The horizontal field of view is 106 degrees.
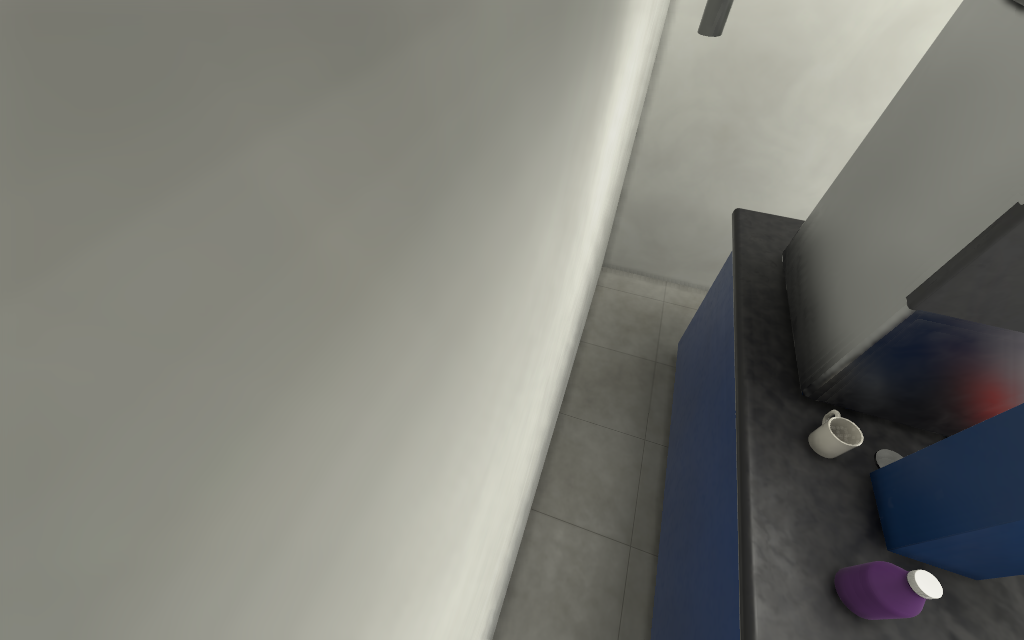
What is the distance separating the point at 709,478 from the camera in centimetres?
129.8

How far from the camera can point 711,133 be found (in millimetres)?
1931

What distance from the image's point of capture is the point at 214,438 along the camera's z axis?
0.06m

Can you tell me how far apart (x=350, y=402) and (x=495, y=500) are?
364mm

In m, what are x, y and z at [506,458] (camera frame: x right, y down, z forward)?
(-0.006, 0.145, 0.407)

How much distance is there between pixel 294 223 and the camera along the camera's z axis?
0.203ft

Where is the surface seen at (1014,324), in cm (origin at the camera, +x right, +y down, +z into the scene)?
(96.7, 0.9, 74.9)

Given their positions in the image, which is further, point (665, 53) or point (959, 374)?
point (665, 53)

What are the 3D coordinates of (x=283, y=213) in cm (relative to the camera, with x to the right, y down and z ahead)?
(-3.5, -1.6, 5.9)

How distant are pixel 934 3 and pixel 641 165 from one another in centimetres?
113.9

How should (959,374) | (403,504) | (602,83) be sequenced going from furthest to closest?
(959,374) → (602,83) → (403,504)

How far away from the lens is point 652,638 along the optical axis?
141.1cm

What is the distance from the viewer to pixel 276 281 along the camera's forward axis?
0.201 feet

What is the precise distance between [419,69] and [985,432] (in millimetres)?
1150

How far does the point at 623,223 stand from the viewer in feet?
8.09

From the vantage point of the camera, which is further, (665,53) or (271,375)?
(665,53)

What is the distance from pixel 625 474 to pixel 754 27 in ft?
6.59

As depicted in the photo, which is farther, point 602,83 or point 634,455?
point 634,455

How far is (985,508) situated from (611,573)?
1.23 meters

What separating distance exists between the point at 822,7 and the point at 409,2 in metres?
2.19

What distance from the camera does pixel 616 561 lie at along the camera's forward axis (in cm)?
163.0

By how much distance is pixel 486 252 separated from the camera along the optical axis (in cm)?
15.9

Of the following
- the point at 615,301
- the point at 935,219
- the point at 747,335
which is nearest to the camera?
the point at 935,219
